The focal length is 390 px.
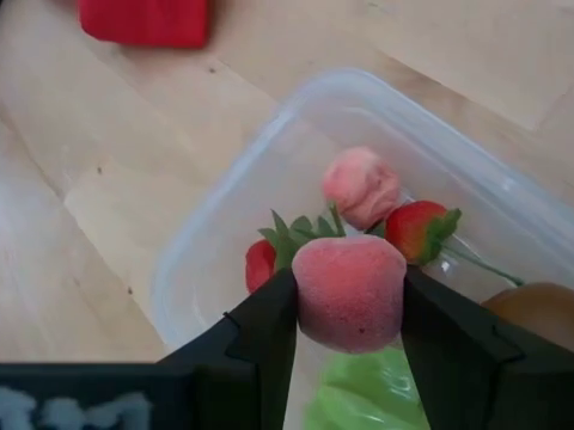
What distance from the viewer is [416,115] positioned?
169 mm

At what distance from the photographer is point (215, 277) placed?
20.5 centimetres

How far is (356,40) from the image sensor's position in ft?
0.620

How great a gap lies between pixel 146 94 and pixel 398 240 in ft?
0.627

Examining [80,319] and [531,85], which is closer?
[531,85]

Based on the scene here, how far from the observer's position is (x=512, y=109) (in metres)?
0.151

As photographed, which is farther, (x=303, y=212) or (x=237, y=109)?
(x=237, y=109)

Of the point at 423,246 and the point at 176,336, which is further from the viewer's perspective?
the point at 176,336

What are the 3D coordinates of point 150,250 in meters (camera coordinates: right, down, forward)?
(-0.079, 0.021, 0.229)

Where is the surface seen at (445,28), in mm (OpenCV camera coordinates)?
(71, -84, 169)

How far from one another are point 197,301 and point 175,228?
44 millimetres

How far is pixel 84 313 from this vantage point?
246mm

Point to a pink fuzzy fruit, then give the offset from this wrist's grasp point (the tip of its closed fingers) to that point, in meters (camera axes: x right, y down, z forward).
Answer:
[348, 293], offset (-0.002, -0.001, -0.018)

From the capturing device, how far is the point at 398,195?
0.547 feet

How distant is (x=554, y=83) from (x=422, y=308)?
0.400 feet

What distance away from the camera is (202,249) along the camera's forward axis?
21.2cm

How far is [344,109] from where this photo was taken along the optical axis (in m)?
0.186

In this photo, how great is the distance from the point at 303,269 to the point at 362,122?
0.106m
